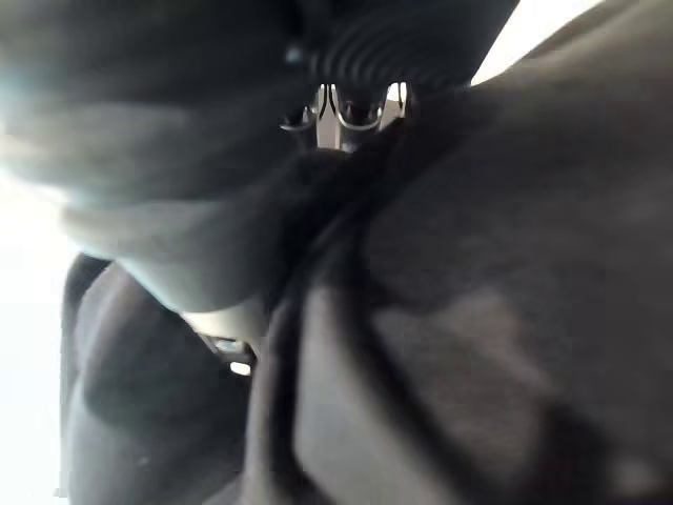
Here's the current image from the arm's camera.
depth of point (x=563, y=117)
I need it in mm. 68 mm
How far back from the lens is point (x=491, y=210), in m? 0.064 m
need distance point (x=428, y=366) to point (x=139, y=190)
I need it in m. 0.064 m
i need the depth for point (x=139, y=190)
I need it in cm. 6.1 cm
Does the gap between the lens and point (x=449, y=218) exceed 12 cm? no
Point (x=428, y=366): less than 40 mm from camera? no
